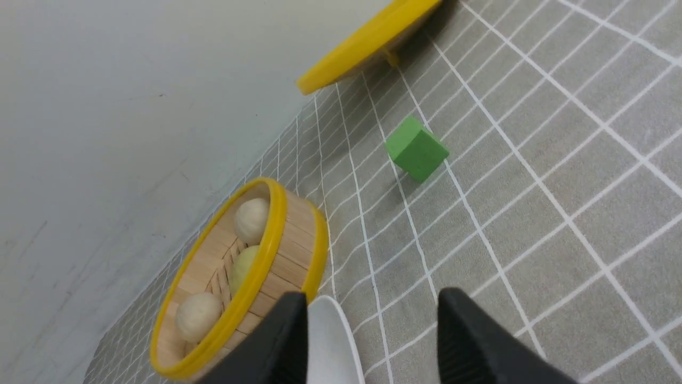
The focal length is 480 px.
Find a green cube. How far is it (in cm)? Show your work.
Position in the image: (417, 152)
Endpoints: (395, 131), (435, 169)
Size in the image = sqrt((435 - 395)**2 + (169 - 131)**2) = 55 px
Actual size ~ 4.7 cm
Distance = focal length * actual size / size in the image = 480 * 4.7 / 55 = 41.0 cm
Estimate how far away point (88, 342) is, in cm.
107.6
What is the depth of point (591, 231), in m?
0.25
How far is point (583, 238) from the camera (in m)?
0.26
